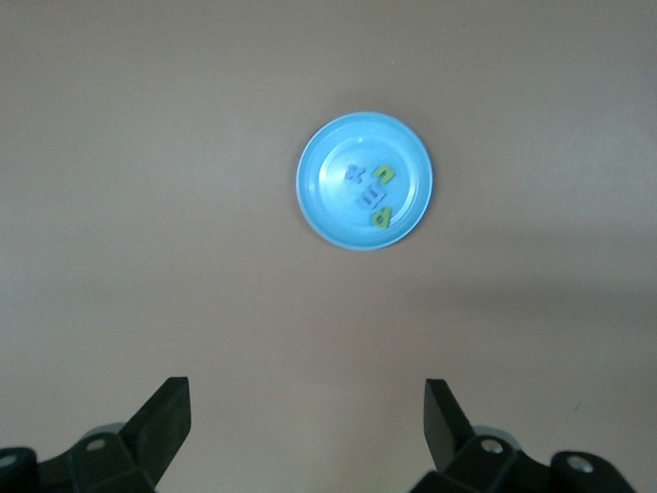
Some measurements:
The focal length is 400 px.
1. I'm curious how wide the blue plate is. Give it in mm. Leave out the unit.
202
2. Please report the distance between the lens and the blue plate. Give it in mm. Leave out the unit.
610
